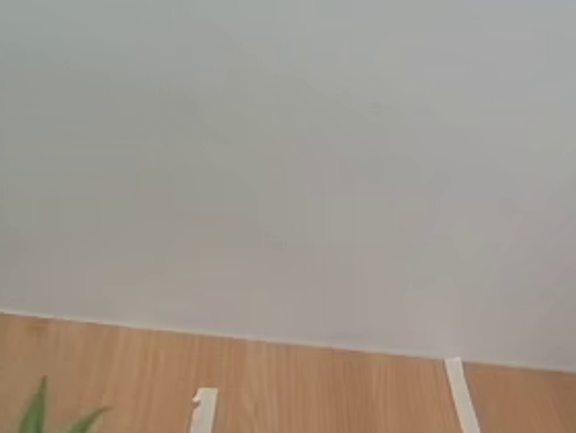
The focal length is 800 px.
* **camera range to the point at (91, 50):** 18.3 in.
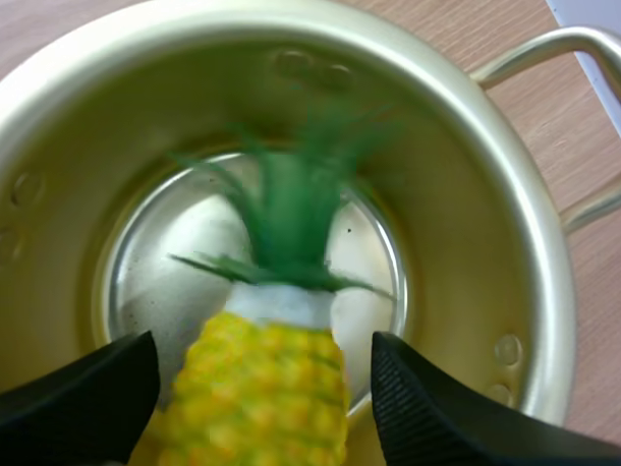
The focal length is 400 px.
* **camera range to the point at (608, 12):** 7.4 in.
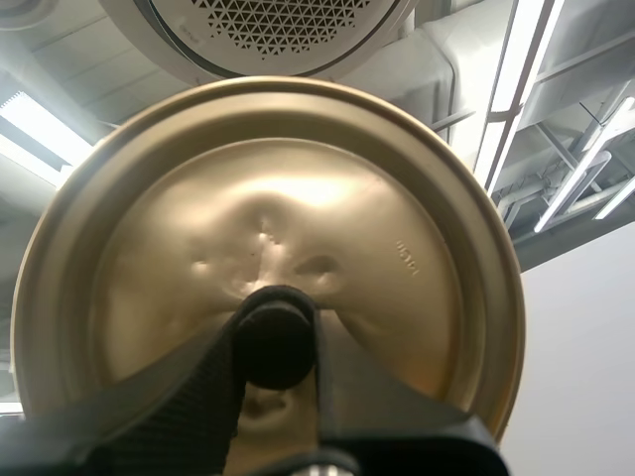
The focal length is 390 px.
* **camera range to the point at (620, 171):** 190.2 in.
